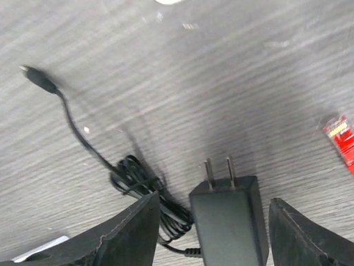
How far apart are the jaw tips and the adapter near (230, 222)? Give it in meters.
0.019 m.
